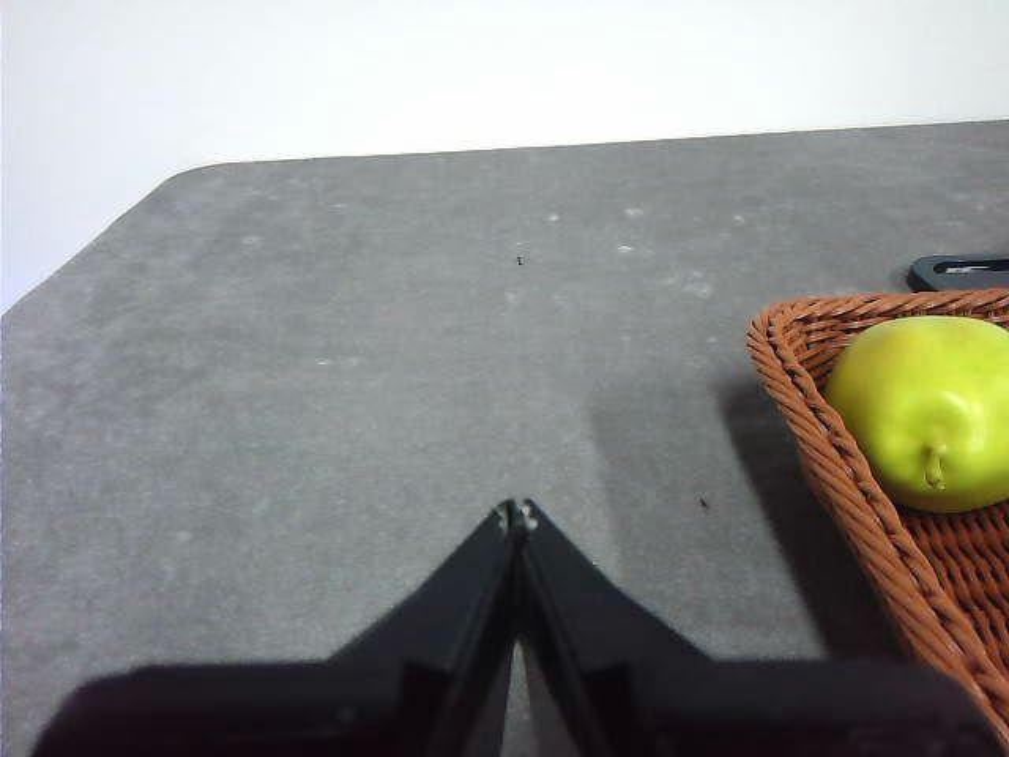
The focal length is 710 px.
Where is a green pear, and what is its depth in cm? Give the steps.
Position in the image: (919, 385)
Edges: (916, 317), (916, 507)
Apparent size = 507 - 317 = 190 px
Real size ≈ 6.7 cm
Depth = focal length · real size / apparent size = 710 · 6.7 / 190 = 25.0 cm
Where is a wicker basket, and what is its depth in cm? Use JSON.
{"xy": [908, 551], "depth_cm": 18.9}
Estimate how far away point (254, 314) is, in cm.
45.8
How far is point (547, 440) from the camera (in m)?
0.338
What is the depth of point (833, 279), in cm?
46.2
